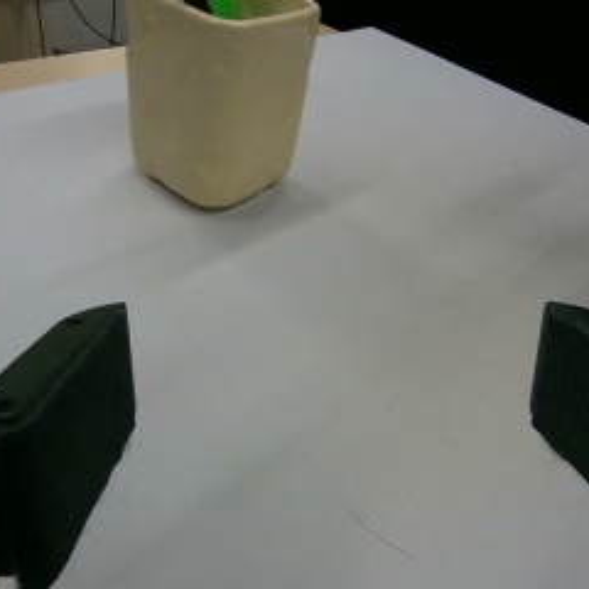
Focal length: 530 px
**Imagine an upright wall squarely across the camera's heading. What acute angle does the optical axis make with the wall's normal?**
42°

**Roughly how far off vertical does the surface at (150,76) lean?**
0°

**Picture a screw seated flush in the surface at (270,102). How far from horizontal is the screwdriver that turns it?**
1°

